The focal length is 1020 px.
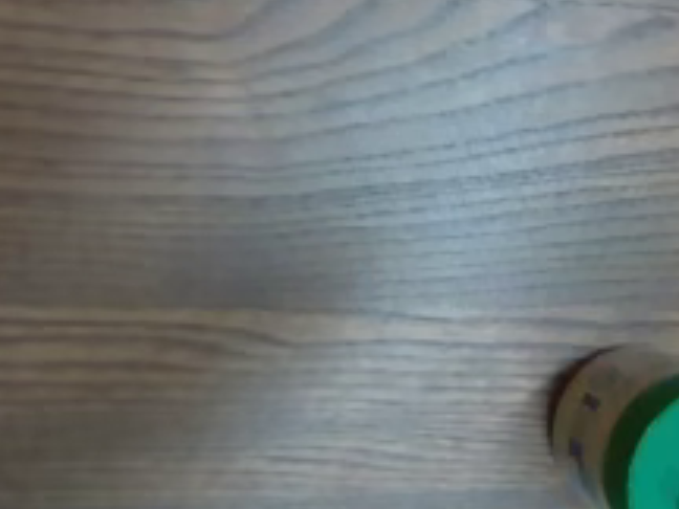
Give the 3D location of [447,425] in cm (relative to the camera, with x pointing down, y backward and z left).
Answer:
(6.7, -39.6, -4.3)

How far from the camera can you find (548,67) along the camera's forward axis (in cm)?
39.1

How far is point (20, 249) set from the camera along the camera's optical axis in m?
0.379

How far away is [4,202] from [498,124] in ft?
0.575

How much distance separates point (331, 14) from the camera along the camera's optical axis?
0.383 meters

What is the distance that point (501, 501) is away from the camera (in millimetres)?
400

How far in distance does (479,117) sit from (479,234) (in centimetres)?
4.4

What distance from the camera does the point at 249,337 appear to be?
38.7 centimetres

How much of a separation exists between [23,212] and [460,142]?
0.154 meters

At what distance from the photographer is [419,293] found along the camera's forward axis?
1.285 ft

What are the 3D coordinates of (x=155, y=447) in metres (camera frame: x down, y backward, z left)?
(0.070, -0.387, 0.064)

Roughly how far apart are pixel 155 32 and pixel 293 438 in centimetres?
15.3

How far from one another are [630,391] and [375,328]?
101mm

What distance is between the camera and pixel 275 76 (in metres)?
0.382

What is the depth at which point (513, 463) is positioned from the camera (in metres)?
0.399

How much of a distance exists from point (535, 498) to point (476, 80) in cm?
16.7

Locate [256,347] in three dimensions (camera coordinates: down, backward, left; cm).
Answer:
(3.4, -38.7, 2.8)

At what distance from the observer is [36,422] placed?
38.2 centimetres
